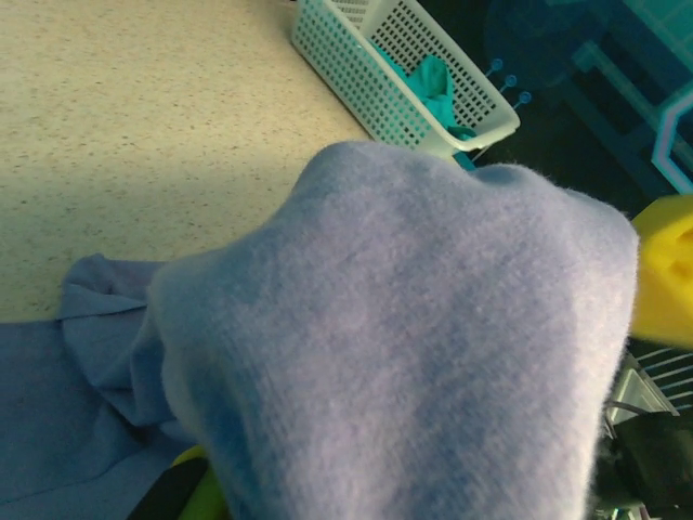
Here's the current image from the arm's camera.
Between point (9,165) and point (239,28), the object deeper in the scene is point (239,28).
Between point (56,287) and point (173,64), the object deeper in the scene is point (173,64).
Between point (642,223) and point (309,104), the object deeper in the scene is point (309,104).
